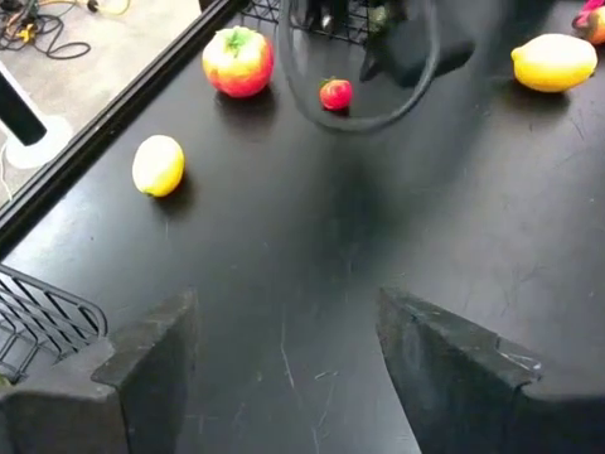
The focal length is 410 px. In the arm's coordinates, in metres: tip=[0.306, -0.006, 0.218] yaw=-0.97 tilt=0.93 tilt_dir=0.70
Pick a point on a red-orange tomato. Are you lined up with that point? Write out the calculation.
Red-orange tomato: at (238, 52)
Spot straight below the gripper: (306, 422)
Error right in the image ≈ -0.046 m
Error up in the image ≈ 0.360 m
Image right, in the arm's axes = (cos(yaw), sin(yaw)) = (cos(-0.97), sin(-0.97)) = (0.565, -0.825)
Image up, in the arm's axes = (-sin(yaw), cos(yaw)) = (0.825, 0.565)
Move = error right * image right + error up * image up = -0.046 * (0.565, -0.825) + 0.360 * (0.825, 0.565) = (0.271, 0.241) m
New position = tip + move = (0.306, -0.006) + (0.271, 0.241) = (0.577, 0.235) m
Length of the move = sqrt(0.271^2 + 0.241^2) = 0.363 m
Lined up (within 0.02 m)? 0.363 >= 0.02, so no
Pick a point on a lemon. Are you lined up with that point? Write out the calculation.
Lemon: at (555, 61)
Spot straight below the gripper: (306, 422)
Error right in the image ≈ 0.265 m
Error up in the image ≈ 0.309 m
Image right, in the arm's axes = (cos(yaw), sin(yaw)) = (cos(-0.97), sin(-0.97)) = (0.565, -0.825)
Image up, in the arm's axes = (-sin(yaw), cos(yaw)) = (0.825, 0.565)
Move = error right * image right + error up * image up = 0.265 * (0.565, -0.825) + 0.309 * (0.825, 0.565) = (0.405, -0.044) m
New position = tip + move = (0.306, -0.006) + (0.405, -0.044) = (0.711, -0.050) m
Length of the move = sqrt(0.405^2 + (-0.044)^2) = 0.407 m
Lined up (within 0.02 m)? 0.407 >= 0.02, so no
